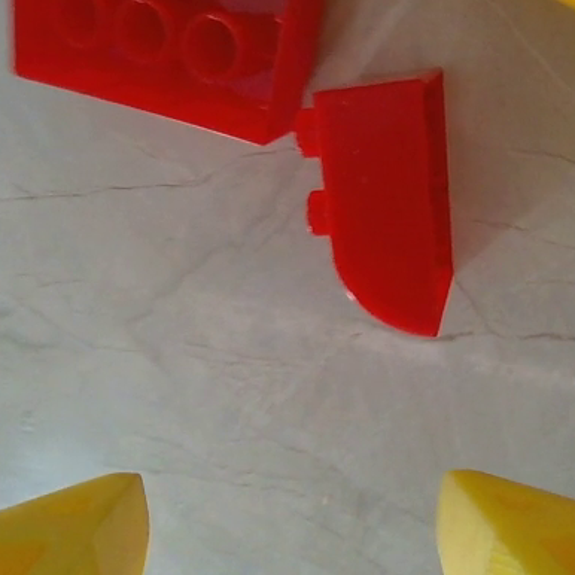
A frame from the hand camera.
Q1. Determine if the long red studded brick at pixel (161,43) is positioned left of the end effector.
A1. yes

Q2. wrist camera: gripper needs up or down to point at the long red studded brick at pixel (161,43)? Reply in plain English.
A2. In the wrist camera frame, the gripper points at the long red studded brick at pixel (161,43) by going up.

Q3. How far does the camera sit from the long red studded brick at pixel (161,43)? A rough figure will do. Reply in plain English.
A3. Measured from the camera, the long red studded brick at pixel (161,43) is 120 mm away.

